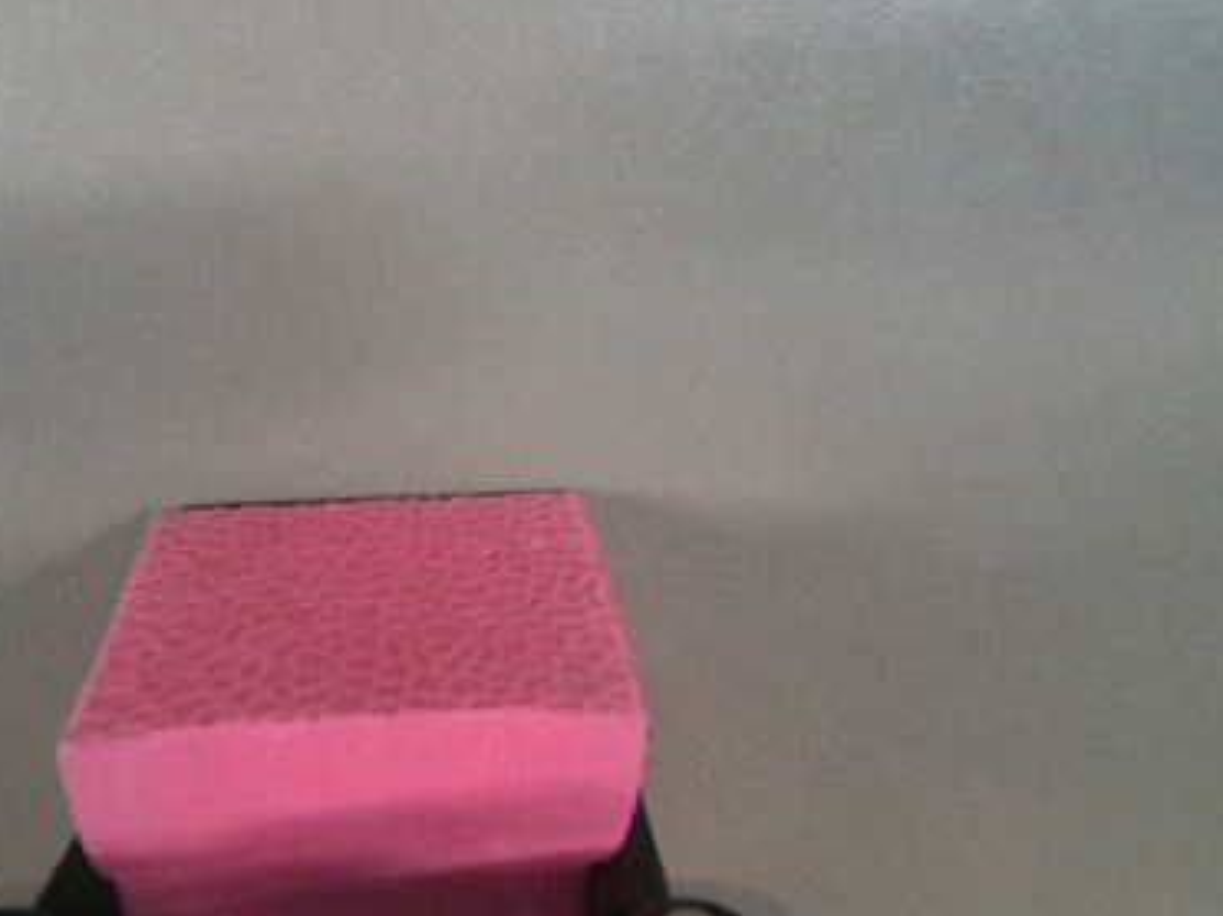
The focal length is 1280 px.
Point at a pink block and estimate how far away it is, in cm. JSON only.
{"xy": [354, 736], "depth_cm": 12.1}
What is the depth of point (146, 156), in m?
0.175
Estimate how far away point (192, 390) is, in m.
0.182
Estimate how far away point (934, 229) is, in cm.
17.9
